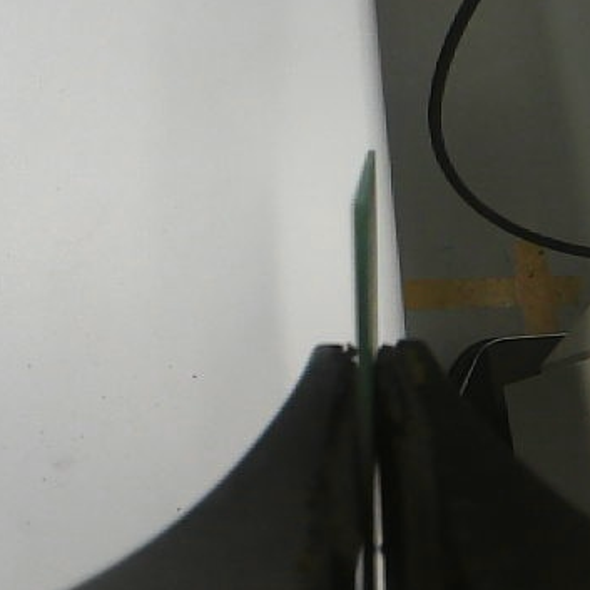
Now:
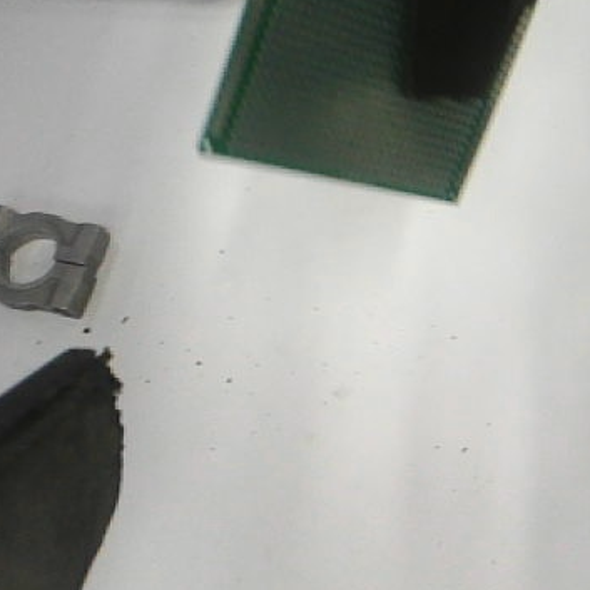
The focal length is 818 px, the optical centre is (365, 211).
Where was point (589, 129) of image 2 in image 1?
[342, 119]
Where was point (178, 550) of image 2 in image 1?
out of view
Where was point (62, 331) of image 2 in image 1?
out of view
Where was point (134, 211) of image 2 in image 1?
out of view
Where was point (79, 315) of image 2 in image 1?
out of view
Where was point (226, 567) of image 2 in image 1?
out of view
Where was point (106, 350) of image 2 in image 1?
out of view
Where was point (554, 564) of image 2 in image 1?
out of view
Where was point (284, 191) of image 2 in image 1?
out of view
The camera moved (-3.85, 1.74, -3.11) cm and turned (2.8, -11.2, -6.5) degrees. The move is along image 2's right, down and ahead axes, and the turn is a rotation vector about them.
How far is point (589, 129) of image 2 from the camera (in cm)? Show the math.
Match in image 1: (342, 119)
Lens distortion: small
Without the rotation = (342, 119) rotated by (-2.8, 11.2, 6.5) degrees = (511, 165)
Parallax in x = 511 - 589 = -78 px
Pixels from centre = 511 - 365 = 146 px
Depth = (focal length * move right - pixels from centre * move ahead) / parallax = (818 * (-3.85) - 146 * (-3.11)) / (-78) = (-3149.3 - (-454.06)) / (-78) = -2695.24 / (-78) = 34.6 cm
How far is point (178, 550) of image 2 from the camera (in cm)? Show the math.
Match in image 1: out of view, so can't triangulate
Depth by eye: about 28.2 cm
